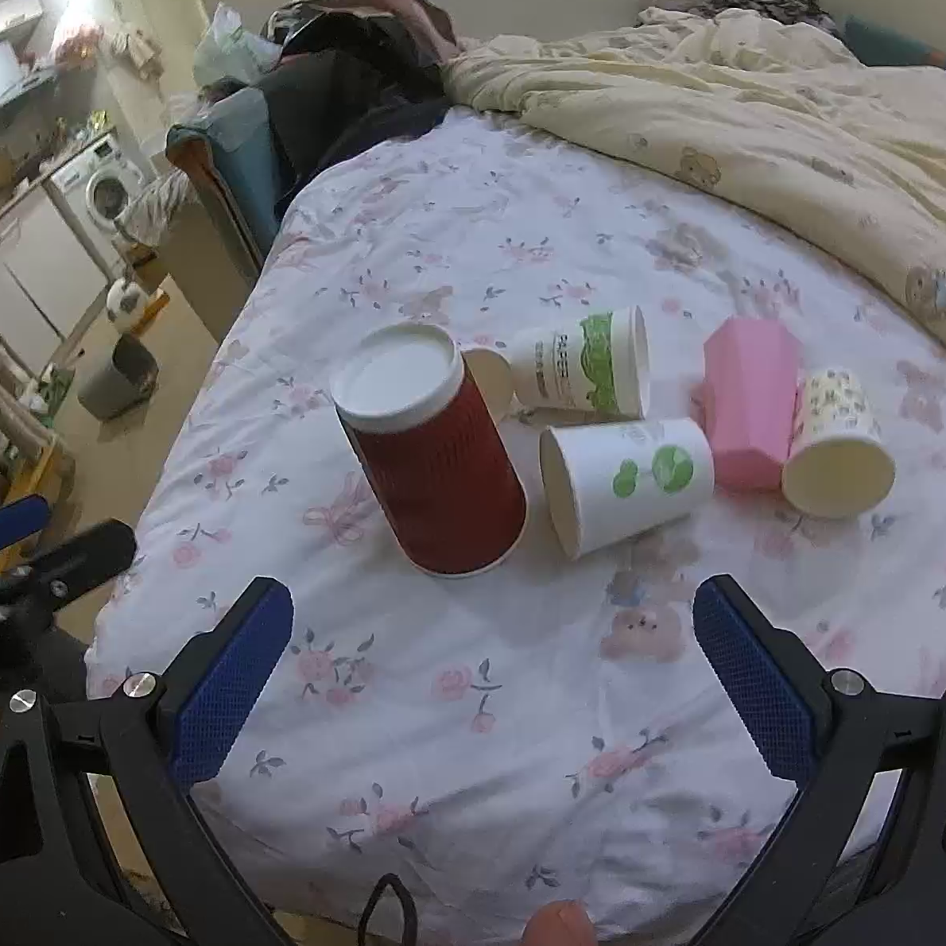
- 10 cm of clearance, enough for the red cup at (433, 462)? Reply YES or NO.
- YES
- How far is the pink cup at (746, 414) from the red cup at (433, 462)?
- 17.5 cm
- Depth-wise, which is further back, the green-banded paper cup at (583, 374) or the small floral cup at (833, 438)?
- the green-banded paper cup
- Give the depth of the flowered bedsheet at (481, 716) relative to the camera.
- 21.7 cm
